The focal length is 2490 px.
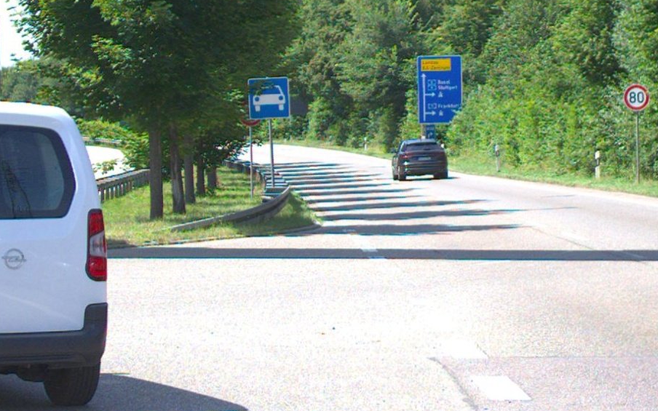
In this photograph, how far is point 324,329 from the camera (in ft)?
68.5

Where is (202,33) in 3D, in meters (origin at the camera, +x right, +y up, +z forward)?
(-2.24, 3.03, 44.21)

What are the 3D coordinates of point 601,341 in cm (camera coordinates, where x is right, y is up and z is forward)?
(216, -107, 1987)

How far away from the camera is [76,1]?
4379 cm

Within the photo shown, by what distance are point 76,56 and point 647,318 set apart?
2530 cm

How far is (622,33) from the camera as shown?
79.7 metres

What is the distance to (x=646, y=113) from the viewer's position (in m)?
76.9

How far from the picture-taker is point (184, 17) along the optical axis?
141ft

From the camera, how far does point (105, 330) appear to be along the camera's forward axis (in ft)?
45.5

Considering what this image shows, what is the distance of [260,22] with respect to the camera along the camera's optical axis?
45.1m

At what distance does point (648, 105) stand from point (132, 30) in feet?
93.5

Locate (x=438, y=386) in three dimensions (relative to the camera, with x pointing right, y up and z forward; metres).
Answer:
(0.71, -1.17, 16.20)

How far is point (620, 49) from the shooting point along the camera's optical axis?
7918 cm

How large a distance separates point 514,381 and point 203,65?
94.2 feet

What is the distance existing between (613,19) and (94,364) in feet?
220

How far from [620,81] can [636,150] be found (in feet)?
8.15

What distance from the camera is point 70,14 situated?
44.8 meters
